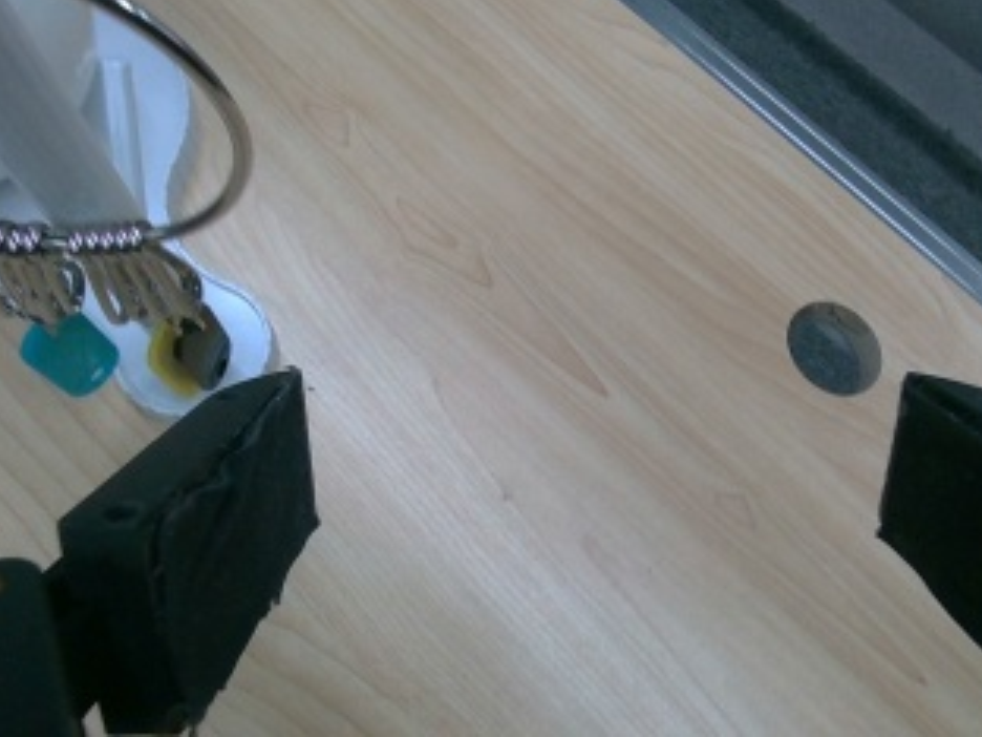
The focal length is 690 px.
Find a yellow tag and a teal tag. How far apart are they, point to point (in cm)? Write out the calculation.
Yellow tag: at (165, 348), depth ≈ 23.5 cm
Teal tag: at (67, 357), depth ≈ 20.5 cm
Offset across the image ≈ 1.4 cm
Depth offset = 23.5 - 20.5 = 3.0 cm
Distance = √(offset across the image² + depth offset²) = √(1.4² + 3.0²) = 3.3 cm
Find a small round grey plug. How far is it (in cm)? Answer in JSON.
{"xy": [832, 348], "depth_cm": 33.0}
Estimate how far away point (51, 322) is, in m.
0.187
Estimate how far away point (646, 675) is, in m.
0.262
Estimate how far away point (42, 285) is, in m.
0.170
